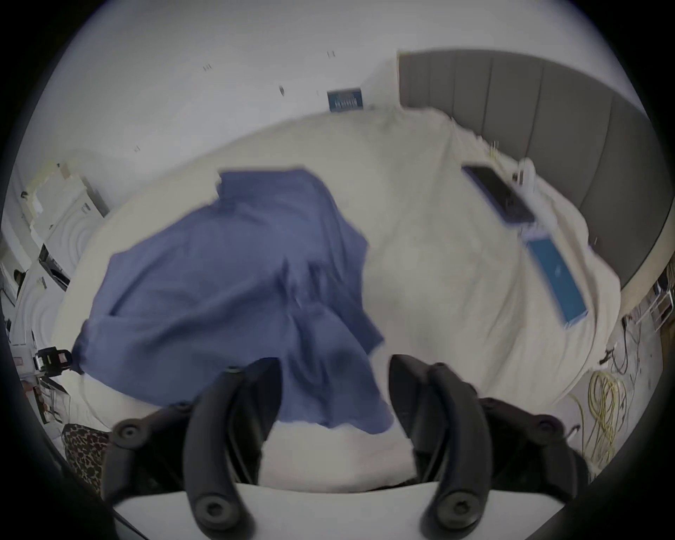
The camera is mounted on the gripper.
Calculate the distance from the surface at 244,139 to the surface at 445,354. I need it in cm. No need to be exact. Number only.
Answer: 101
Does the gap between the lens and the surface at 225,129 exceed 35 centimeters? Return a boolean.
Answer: True
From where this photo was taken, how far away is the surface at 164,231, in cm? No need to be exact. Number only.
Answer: 34
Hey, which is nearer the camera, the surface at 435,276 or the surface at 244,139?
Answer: surface at 435,276
